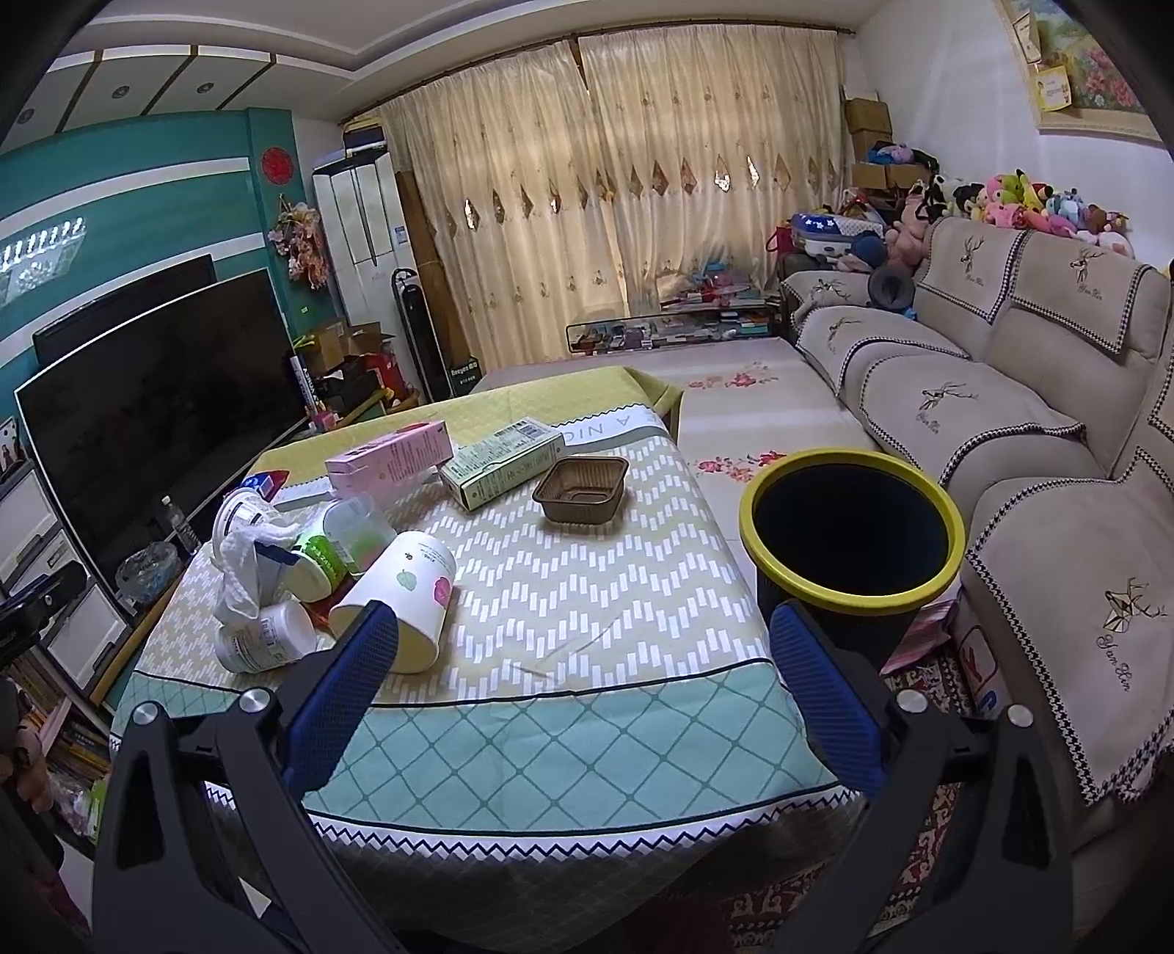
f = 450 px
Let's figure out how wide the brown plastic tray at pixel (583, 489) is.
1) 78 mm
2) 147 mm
1
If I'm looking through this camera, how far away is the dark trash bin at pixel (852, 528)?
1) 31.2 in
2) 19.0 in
2
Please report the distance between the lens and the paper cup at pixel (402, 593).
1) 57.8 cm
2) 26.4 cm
2
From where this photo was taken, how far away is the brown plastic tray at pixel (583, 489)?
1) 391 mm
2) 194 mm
1
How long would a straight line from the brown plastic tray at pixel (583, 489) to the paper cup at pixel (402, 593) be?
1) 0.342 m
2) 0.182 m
2
